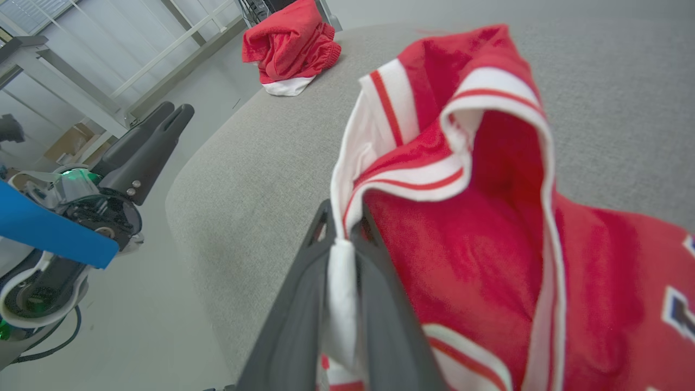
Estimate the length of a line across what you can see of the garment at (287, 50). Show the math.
True size ~ 13.5 cm
Edges: (259, 72), (325, 23)
Size in the image = sqrt((325 - 259)**2 + (72 - 23)**2) = 82 px
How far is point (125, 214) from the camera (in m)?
0.172
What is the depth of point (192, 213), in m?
0.356
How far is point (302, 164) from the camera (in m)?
0.296
